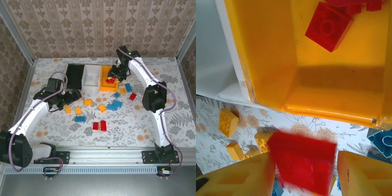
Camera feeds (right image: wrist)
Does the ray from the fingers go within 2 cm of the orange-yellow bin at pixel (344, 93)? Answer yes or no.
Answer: no
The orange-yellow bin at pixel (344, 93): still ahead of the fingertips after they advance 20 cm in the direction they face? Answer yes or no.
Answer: no
